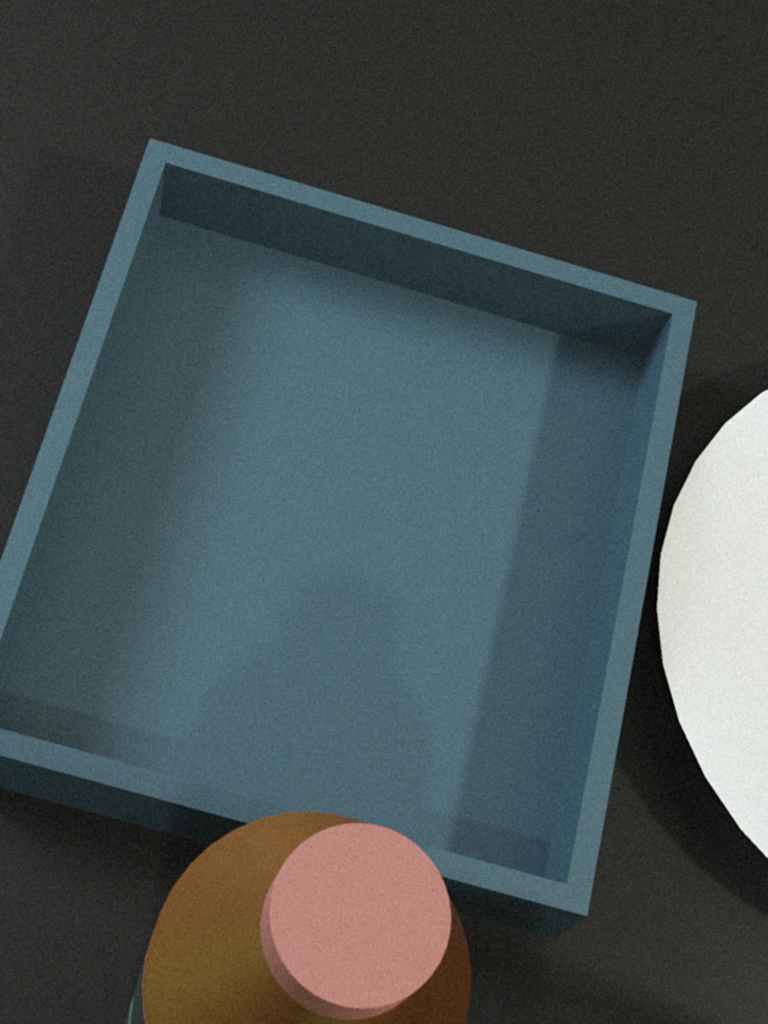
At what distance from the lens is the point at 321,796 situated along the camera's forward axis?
490 mm

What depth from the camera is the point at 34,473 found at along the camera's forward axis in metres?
0.482

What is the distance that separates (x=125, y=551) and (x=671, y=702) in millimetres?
164

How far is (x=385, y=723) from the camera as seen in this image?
501 mm

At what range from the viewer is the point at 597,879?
0.497 metres

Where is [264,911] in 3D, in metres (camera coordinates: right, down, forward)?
(-0.020, 0.066, 0.298)

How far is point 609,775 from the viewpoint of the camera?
0.476m

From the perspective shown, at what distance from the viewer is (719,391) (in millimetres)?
568

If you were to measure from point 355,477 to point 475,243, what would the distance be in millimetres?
79

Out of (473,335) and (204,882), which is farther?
(473,335)

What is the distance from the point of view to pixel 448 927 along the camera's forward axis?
11.57 inches

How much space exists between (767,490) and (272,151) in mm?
189

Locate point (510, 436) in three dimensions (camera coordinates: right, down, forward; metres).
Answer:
(0.038, -0.023, 0.545)

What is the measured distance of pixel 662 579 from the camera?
515mm

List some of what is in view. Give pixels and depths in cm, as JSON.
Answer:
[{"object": "tray", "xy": [342, 534], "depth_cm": 52.2}]

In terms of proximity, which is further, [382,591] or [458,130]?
[458,130]

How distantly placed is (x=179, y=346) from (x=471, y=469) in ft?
0.311

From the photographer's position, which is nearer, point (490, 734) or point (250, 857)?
point (250, 857)
